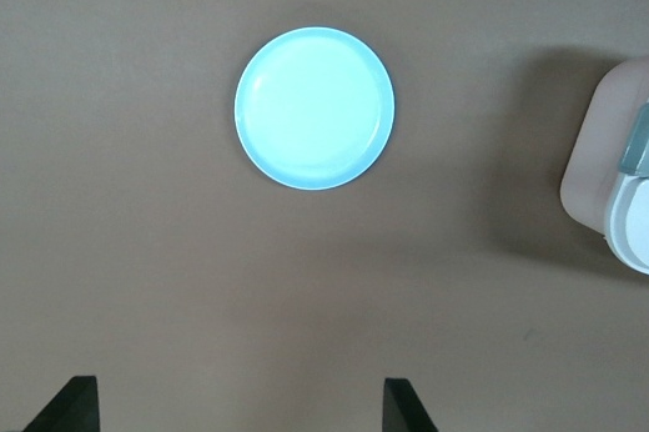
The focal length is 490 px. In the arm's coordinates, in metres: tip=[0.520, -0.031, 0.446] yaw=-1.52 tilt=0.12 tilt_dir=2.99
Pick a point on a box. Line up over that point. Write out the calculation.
Box: at (629, 169)
Going straight down, the gripper lands at: (271, 199)
Error right in the image ≈ 0.332 m
Error up in the image ≈ 0.048 m
Image right, in the arm's axes = (cos(yaw), sin(yaw)) = (cos(-1.52), sin(-1.52)) = (0.051, -0.999)
Image up, in the arm's axes = (-sin(yaw), cos(yaw)) = (0.999, 0.051)
Move = error right × image right + error up × image up = 0.332 × (0.051, -0.999) + 0.048 × (0.999, 0.051) = (0.065, -0.329) m
Target = tip + move = (0.520, -0.031) + (0.065, -0.329) = (0.585, -0.360) m
Length of the move = √(0.065² + (-0.329)²) = 0.335 m
Lined up before moving (within 0.02 m)? 0.335 ≥ 0.02, so no
